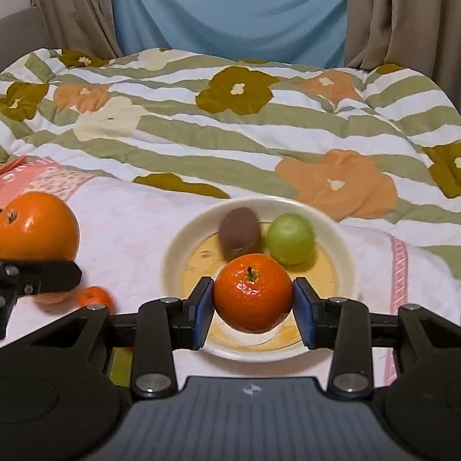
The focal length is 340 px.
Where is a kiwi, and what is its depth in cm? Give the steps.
Pixel: (240, 231)
Edges: (218, 239), (260, 226)
Apparent size = √((260 - 218)² + (239 - 226)²) = 44 px
True size ≈ 4.7 cm
Depth = focal length · true size / apparent size = 340 · 4.7 / 44 = 36.3 cm
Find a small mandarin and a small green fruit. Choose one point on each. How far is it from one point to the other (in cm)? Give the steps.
Small mandarin: at (253, 292), depth ≈ 12.4 cm
Small green fruit: at (290, 238), depth ≈ 32.9 cm
Difference in the image plane ≈ 3.8 cm
Depth difference = 32.9 - 12.4 = 20.5 cm
Straight-line distance = √(difference in the image plane² + depth difference²) = √(3.8² + 20.5²) = 20.8 cm
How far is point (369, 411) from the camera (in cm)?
4.8
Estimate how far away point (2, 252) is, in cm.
14.7
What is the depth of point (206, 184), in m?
0.736
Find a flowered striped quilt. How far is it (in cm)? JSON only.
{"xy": [246, 126], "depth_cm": 88.2}
